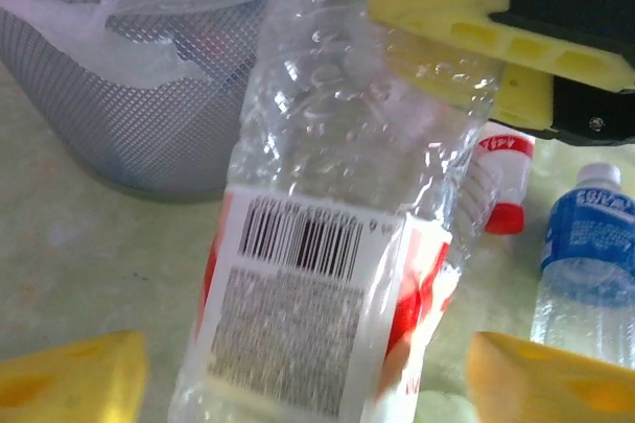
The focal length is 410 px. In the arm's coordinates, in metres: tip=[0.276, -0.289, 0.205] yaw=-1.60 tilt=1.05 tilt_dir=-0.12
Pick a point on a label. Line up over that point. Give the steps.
Label: pixel (591, 221)
Where the gripper would land: (259, 397)
Error right in the picture ≈ 0.230 m
Error up in the picture ≈ 0.117 m
Picture right, in the arm's axes = (cos(yaw), sin(yaw)) = (cos(-1.60), sin(-1.60)) = (-0.029, -1.000)
Picture up, in the arm's axes = (-sin(yaw), cos(yaw)) = (1.000, -0.029)
Move = error right * picture right + error up * picture up = 0.230 * (-0.029, -1.000) + 0.117 * (1.000, -0.029) = (0.110, -0.233) m
New position = tip + move = (0.276, -0.289) + (0.110, -0.233) = (0.386, -0.522) m
Length of the move = sqrt(0.110^2 + (-0.233)^2) = 0.258 m
Already lined up (within 0.02 m)? 0.258 >= 0.02, so no
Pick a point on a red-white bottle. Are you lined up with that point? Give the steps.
Red-white bottle: pixel (506, 148)
Where the gripper would land: (259, 397)
Error right in the picture ≈ 0.188 m
Error up in the picture ≈ 0.187 m
Picture right, in the arm's axes = (cos(yaw), sin(yaw)) = (cos(-1.60), sin(-1.60)) = (-0.029, -1.000)
Picture up, in the arm's axes = (-sin(yaw), cos(yaw)) = (1.000, -0.029)
Move = error right * picture right + error up * picture up = 0.188 * (-0.029, -1.000) + 0.187 * (1.000, -0.029) = (0.182, -0.193) m
New position = tip + move = (0.276, -0.289) + (0.182, -0.193) = (0.458, -0.482) m
Length of the move = sqrt(0.182^2 + (-0.193)^2) = 0.265 m
Lined up (within 0.02 m)? 0.265 >= 0.02, so no
